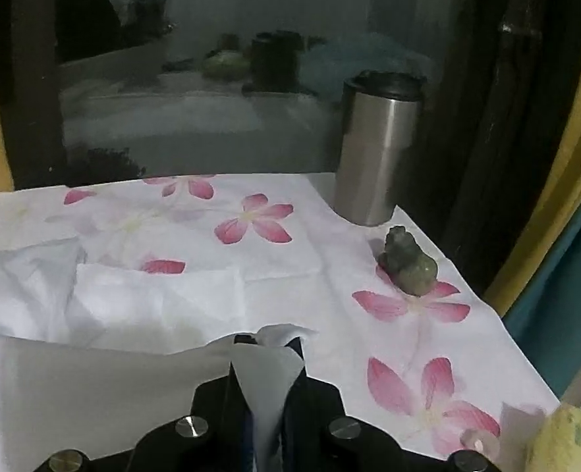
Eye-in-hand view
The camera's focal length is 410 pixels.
Compare the depth of pixel (519, 52) and the steel tumbler seen at (377, 153). Which is farther?
=> Pixel (519, 52)
Judging from the image, how far is pixel (70, 101) from the steel tumbler seen at (377, 153)? [mm]
=> 432 mm
220 mm: is the small green figurine seen at (407, 264) farther than that from the camera? Yes or no?
=> Yes
Pixel (213, 279) is how far from the camera? [mm]
=> 313 mm
Is pixel (269, 126) in excess of 2000 mm from the lens? Yes or no?
=> No
Could you check which is nearer to the camera, pixel (330, 228) or pixel (70, 101)?
=> Pixel (330, 228)
Is it pixel (158, 167) or pixel (0, 241) that's closer to the camera?
=> Pixel (0, 241)
Can you measure the small green figurine seen at (407, 264) to pixel (330, 228)? [mm]
=> 104 mm
